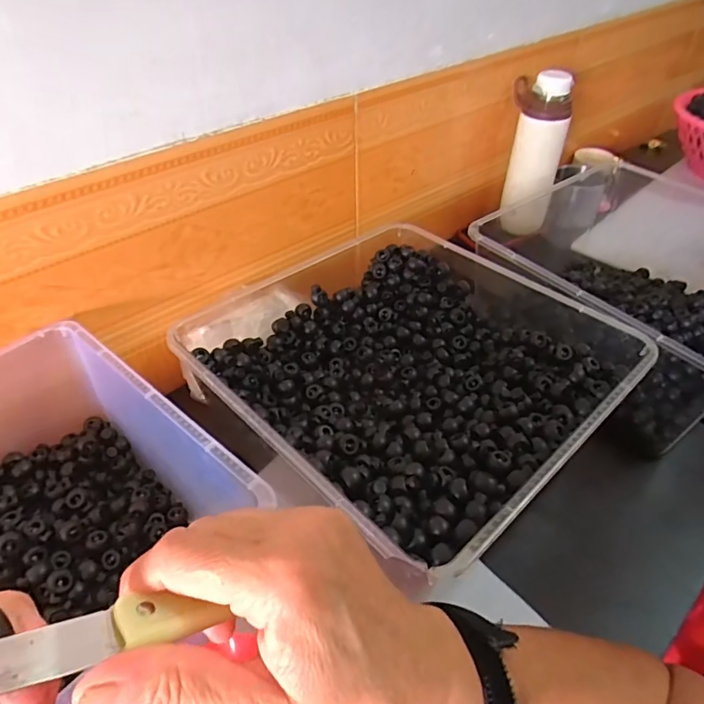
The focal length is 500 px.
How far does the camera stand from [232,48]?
43.7 cm

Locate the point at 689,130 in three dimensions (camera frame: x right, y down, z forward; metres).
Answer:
(0.566, -0.371, 0.840)

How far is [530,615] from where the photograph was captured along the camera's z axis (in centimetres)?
38.7

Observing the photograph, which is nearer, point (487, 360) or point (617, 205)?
point (487, 360)

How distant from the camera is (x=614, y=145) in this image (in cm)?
97.1

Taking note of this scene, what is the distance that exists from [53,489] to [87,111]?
308mm

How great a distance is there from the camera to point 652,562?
1.388 feet

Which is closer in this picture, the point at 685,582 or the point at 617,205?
the point at 685,582

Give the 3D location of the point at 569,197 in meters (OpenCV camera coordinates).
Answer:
(0.336, -0.239, 0.773)

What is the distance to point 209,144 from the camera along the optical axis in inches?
18.20

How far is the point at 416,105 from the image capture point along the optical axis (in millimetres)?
605

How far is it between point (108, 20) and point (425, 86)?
362 millimetres

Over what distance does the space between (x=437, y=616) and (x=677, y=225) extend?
67.6cm

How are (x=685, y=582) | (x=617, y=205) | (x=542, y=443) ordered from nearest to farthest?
(x=542, y=443), (x=685, y=582), (x=617, y=205)

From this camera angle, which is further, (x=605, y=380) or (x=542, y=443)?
(x=605, y=380)

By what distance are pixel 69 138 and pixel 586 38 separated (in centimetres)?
75.1

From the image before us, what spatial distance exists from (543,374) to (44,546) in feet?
1.390

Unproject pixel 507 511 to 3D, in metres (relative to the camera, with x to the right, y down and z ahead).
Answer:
(0.091, 0.093, 0.291)

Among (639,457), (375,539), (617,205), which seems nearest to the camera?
(375,539)

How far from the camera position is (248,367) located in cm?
45.4

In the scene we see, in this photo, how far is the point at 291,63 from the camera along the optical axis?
1.588ft

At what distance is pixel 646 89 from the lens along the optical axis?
3.245 feet

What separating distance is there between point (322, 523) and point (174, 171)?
0.375 meters
